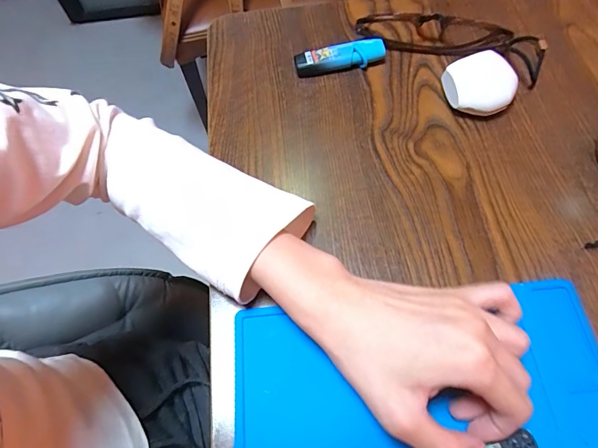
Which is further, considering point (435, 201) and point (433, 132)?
point (433, 132)

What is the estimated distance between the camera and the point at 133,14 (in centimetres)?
171.0

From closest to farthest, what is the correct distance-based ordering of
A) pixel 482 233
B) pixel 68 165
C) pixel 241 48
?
1. pixel 68 165
2. pixel 482 233
3. pixel 241 48

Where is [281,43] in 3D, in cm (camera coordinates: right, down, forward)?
(-1.7, -18.3, 40.1)

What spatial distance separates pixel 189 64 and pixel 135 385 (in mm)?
828

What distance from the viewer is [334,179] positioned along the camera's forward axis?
1.050ft

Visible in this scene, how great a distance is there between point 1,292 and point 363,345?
0.446 metres

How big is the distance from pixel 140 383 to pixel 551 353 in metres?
0.370

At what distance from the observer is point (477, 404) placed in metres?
0.227

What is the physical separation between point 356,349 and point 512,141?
0.755ft

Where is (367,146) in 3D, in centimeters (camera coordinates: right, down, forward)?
(5.8, -6.6, 33.3)

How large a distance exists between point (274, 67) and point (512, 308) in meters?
0.294

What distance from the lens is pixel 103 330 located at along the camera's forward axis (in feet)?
1.627

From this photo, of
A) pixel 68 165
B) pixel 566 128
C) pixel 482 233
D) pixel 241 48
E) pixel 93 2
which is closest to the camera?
pixel 68 165

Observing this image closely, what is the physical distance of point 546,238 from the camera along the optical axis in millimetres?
287

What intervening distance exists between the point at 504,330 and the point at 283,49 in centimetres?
32.0

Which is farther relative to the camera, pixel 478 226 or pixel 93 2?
pixel 93 2

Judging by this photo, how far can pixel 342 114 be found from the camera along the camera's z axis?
0.350 metres

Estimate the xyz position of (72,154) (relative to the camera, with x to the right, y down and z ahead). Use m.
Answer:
(-0.148, -0.045, 0.258)

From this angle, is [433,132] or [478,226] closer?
[478,226]

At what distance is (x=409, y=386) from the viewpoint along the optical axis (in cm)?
20.2

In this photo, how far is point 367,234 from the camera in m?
0.295

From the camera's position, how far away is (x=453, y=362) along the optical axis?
19.4cm
